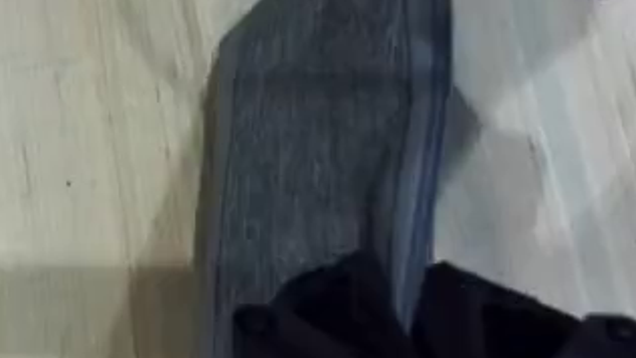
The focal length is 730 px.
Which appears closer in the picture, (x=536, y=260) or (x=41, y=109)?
(x=41, y=109)

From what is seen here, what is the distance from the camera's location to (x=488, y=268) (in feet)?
1.030

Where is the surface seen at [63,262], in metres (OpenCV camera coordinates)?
(-0.093, 0.030, 0.258)

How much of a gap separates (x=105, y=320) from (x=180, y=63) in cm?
10.7

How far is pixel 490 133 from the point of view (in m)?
0.331

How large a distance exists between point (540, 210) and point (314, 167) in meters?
0.142

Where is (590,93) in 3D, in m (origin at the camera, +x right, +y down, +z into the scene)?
(0.121, -0.038, 0.353)

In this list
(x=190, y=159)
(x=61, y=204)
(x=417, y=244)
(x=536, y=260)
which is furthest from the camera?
(x=536, y=260)

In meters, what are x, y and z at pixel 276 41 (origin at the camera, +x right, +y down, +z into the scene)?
(-0.014, -0.045, 0.243)

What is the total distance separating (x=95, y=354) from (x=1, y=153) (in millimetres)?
83

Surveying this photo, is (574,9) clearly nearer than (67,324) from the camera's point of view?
No

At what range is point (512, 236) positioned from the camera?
32.1 centimetres

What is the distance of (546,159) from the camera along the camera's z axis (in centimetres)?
33.7

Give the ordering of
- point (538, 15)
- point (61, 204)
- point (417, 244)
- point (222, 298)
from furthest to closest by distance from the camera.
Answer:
point (538, 15) > point (61, 204) > point (222, 298) > point (417, 244)

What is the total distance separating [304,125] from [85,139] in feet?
0.308

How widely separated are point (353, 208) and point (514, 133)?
0.141 metres

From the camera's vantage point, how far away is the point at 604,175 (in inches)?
13.55

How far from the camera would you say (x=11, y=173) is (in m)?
0.259

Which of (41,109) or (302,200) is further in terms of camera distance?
(41,109)

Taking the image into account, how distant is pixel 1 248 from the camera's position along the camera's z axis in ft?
0.825

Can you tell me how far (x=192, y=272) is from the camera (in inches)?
10.73

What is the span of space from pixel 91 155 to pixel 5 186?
0.111 ft

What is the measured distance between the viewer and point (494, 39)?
344 millimetres
